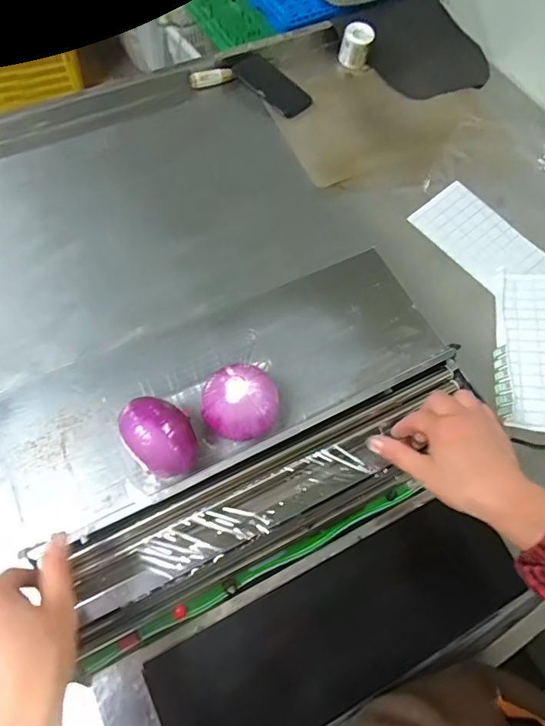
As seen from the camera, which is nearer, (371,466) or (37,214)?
(371,466)

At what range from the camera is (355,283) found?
59.0cm

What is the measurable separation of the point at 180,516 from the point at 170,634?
4.63 inches

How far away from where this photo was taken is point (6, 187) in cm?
80.8

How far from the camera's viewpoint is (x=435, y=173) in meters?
0.875

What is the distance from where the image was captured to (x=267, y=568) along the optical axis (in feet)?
1.591

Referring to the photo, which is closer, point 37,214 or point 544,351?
point 544,351

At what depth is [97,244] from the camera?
2.498 ft

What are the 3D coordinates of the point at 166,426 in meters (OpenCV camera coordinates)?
(-0.096, 0.058, 0.429)

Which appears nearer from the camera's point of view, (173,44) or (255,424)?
(255,424)

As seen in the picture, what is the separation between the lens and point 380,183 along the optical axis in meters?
0.860

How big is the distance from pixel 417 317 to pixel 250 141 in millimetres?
534

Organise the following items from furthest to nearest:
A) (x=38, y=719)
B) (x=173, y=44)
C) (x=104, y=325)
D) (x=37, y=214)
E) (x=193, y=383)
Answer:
(x=173, y=44) > (x=37, y=214) > (x=104, y=325) > (x=193, y=383) > (x=38, y=719)

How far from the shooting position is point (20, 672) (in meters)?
0.297

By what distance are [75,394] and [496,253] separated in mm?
714

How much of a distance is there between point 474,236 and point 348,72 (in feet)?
1.529

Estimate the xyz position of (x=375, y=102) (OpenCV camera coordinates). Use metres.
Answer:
(0.203, -0.511, 0.930)

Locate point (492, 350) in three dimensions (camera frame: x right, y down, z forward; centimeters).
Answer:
(34.9, -2.0, 74.9)

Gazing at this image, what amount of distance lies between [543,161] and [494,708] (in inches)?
35.28

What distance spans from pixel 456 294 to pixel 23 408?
0.683 m

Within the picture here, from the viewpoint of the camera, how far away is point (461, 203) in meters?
0.859

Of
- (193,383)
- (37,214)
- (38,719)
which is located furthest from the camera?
(37,214)

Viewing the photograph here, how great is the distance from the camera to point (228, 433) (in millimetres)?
447
